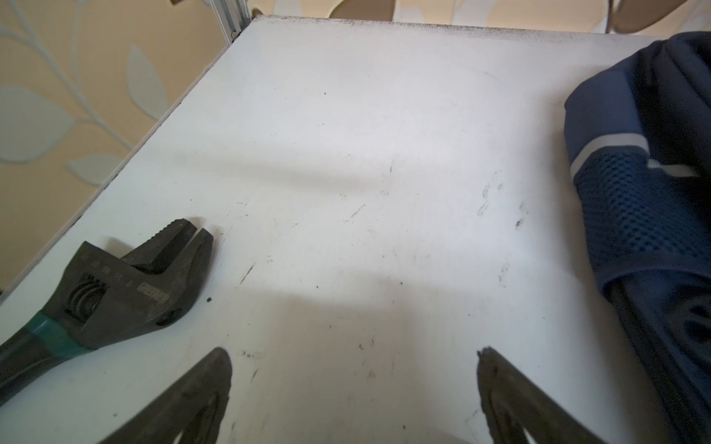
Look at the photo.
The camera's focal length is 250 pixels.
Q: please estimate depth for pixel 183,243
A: 0.163 m
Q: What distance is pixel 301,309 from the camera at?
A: 0.149 m
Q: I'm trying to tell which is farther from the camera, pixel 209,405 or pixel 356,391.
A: Pixel 356,391
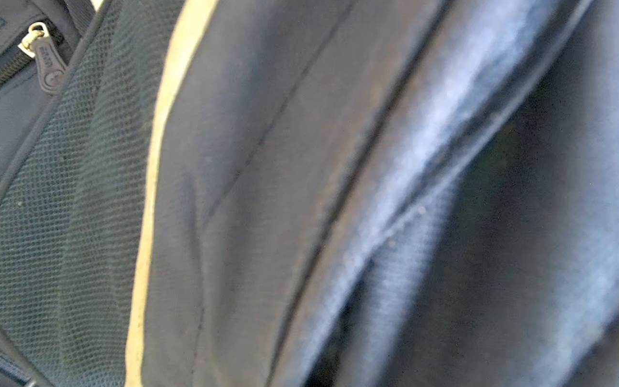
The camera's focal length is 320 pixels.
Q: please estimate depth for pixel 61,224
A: 0.133 m
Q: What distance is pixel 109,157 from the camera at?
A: 0.115 m
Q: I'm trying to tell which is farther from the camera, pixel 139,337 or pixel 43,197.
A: Pixel 43,197
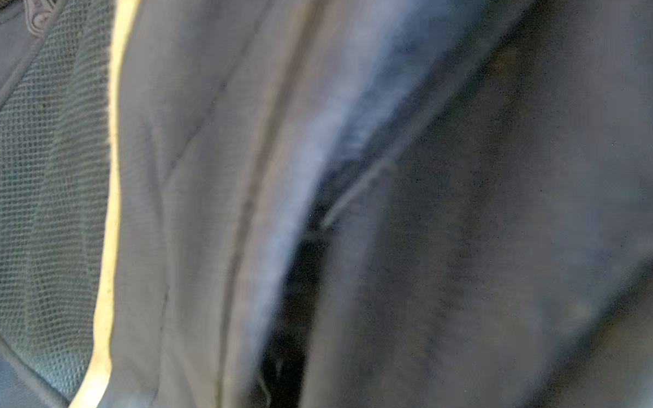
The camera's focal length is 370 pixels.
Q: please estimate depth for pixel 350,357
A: 0.071 m
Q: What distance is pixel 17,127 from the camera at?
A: 0.114 m
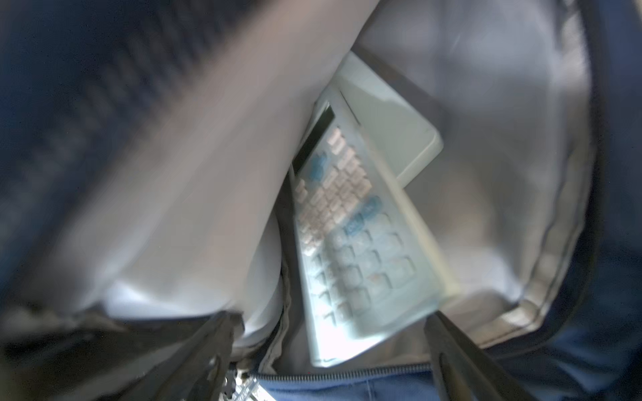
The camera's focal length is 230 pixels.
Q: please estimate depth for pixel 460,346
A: 0.068 m
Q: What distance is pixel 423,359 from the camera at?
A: 0.151 m
